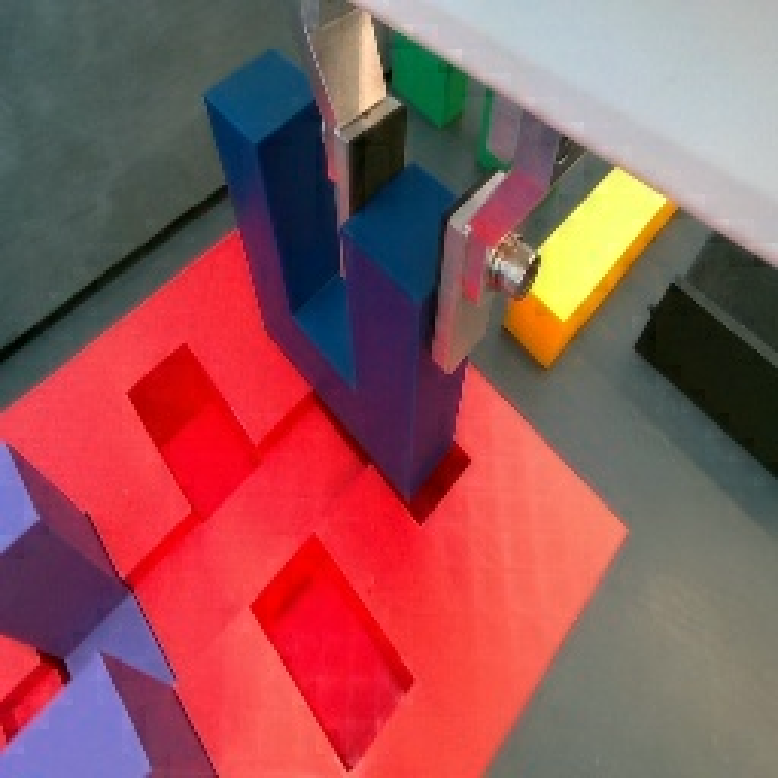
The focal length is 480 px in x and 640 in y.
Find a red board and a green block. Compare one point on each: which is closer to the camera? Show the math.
Red board: at (308, 621), depth ≈ 22.8 cm
Green block: at (423, 80), depth ≈ 39.0 cm
Depths: 22.8 < 39.0
Answer: red board
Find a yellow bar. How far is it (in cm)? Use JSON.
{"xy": [591, 253], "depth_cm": 29.1}
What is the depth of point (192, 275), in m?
0.260
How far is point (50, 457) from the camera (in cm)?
21.6
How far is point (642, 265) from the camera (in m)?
0.337
